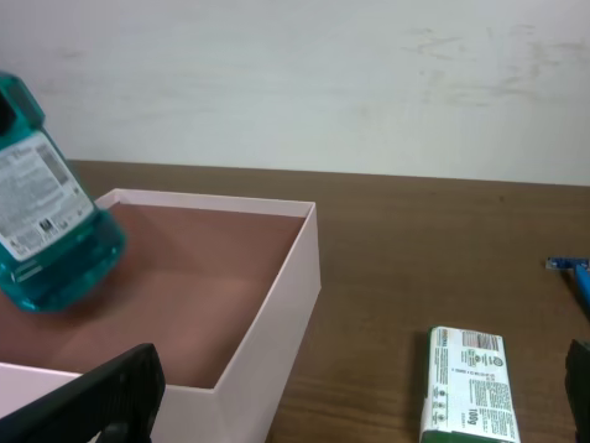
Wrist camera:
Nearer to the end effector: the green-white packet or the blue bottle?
green-white packet

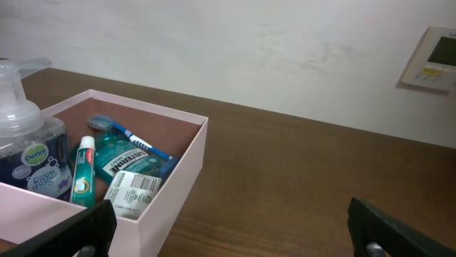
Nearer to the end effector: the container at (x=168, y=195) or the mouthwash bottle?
container

